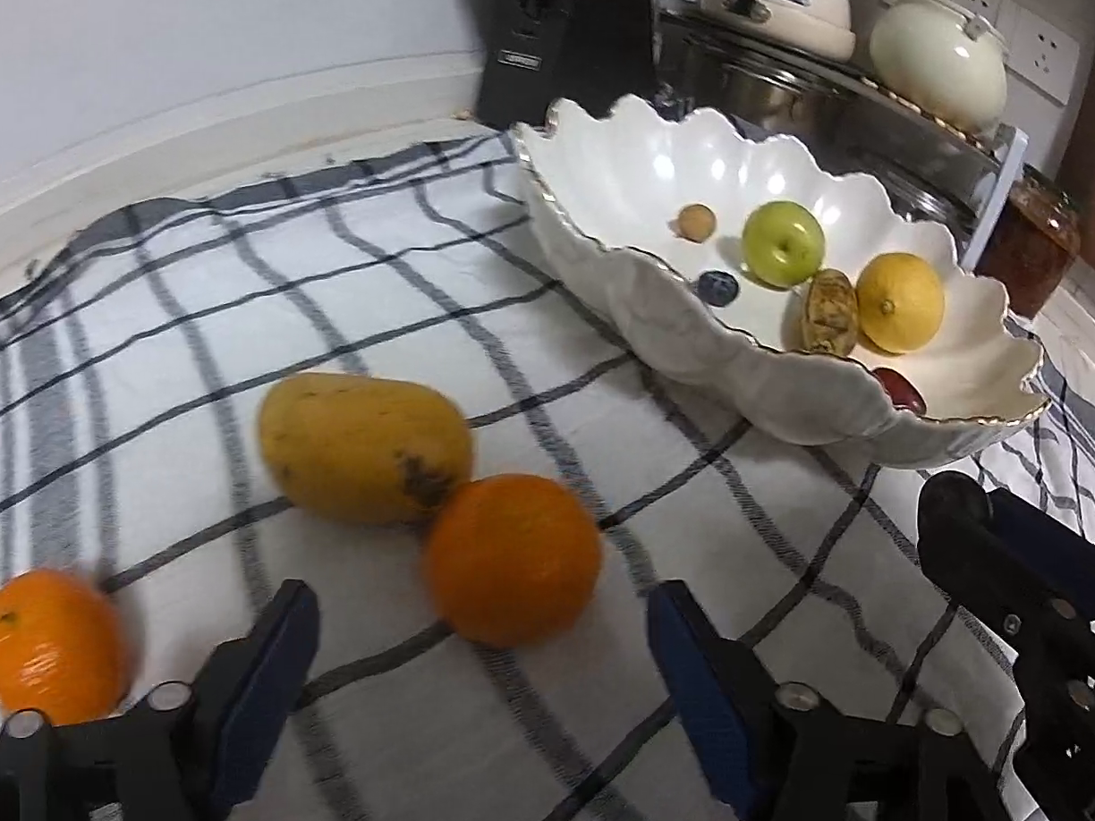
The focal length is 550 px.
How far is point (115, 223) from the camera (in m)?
0.269
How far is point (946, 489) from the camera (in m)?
0.107
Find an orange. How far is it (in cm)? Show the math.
Location: (511, 553)
Endpoints: (426, 581), (599, 538)
Span in pixels = √((599 - 426)² + (581 - 538)²) = 178 px
Physical span ≈ 4.5 cm
Depth = focal length × physical span / span in pixels = 550 × 4.5 / 178 = 13.9 cm
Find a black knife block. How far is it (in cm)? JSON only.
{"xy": [589, 47], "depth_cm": 35.3}
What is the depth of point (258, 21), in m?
0.295
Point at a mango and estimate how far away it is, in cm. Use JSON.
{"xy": [371, 452], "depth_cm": 14.3}
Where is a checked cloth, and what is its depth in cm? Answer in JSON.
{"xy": [466, 819], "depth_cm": 11.3}
